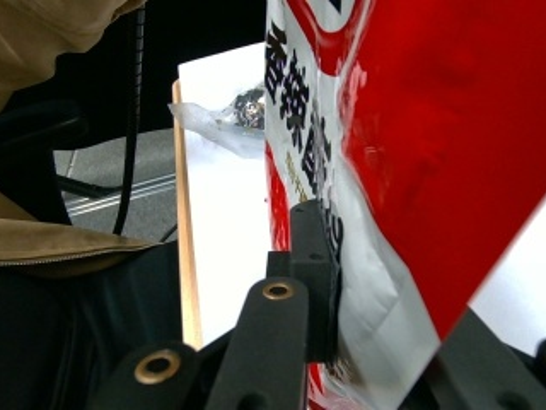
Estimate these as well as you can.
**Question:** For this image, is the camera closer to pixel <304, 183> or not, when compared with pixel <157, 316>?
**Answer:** Yes

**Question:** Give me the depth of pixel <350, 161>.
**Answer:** 7.0 centimetres or so.

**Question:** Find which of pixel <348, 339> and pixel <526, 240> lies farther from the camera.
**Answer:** Pixel <526, 240>, I'd say.

